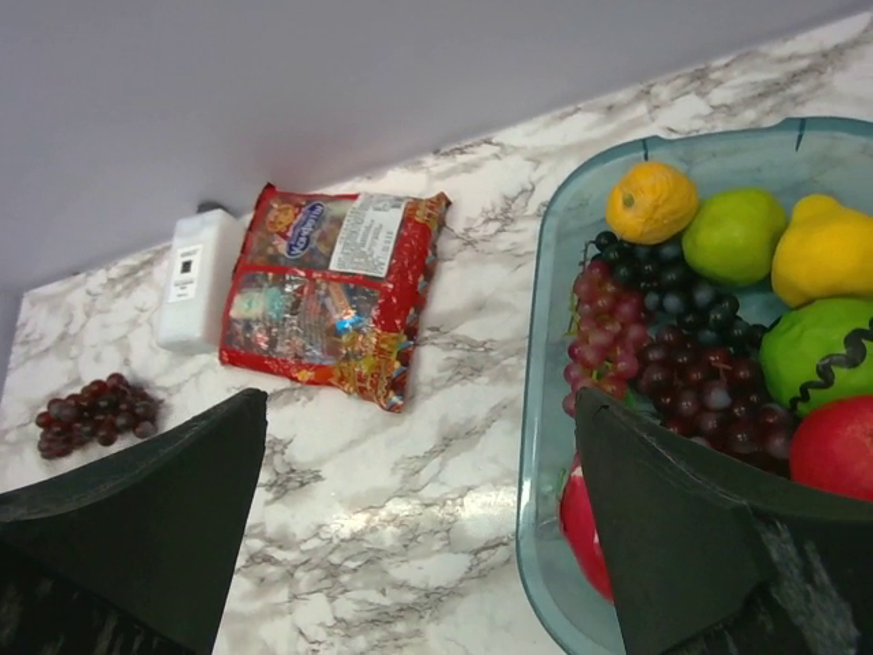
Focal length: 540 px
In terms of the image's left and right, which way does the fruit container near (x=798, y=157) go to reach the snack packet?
Left.
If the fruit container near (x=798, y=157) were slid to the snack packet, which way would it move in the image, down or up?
Down.
